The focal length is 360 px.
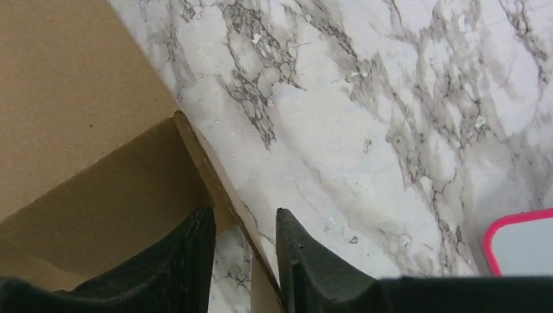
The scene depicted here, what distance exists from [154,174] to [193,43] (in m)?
0.21

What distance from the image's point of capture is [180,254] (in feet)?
0.30

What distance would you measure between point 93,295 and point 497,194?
341mm

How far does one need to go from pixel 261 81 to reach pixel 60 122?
0.713ft

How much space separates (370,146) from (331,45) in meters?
0.09

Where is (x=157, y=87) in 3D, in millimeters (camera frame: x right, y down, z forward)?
(-35, -20, 106)

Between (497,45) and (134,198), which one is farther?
(497,45)

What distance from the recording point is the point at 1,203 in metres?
0.09

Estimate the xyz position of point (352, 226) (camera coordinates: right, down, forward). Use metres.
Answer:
(0.063, 0.058, 0.303)

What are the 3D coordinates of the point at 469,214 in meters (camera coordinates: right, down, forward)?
(0.164, 0.050, 0.316)

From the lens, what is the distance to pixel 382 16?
12.42 inches

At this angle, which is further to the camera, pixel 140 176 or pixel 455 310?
pixel 140 176

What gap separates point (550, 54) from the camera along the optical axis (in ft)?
1.10

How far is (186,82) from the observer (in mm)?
291

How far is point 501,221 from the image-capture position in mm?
284

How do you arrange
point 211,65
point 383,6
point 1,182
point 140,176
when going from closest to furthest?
point 1,182 → point 140,176 → point 211,65 → point 383,6

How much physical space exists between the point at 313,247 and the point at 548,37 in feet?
1.17

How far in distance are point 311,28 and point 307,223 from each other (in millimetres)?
161

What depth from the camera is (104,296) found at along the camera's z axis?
0.06 m

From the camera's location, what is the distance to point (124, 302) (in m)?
0.05

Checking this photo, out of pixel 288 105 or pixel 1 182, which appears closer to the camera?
pixel 1 182

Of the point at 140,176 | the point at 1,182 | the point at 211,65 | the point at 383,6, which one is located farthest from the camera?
the point at 383,6

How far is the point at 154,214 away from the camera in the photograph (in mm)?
127
